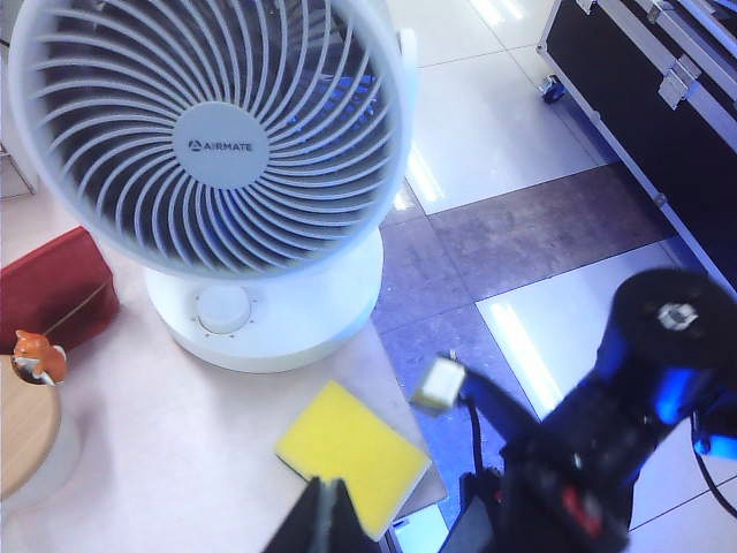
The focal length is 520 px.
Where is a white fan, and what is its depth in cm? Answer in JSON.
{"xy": [219, 151], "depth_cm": 26.1}
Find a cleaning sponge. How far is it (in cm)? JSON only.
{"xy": [350, 455], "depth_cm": 39.0}
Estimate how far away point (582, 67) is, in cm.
162.4
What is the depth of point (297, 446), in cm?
39.3
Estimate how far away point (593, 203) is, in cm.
159.1
